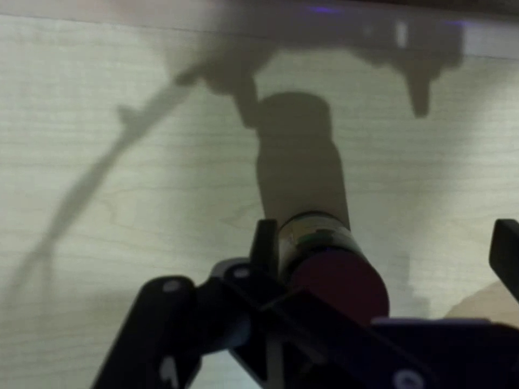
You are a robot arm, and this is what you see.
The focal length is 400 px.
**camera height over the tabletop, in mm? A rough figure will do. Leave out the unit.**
223

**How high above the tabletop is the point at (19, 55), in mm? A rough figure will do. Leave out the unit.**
0

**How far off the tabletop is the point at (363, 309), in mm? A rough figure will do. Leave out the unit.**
94

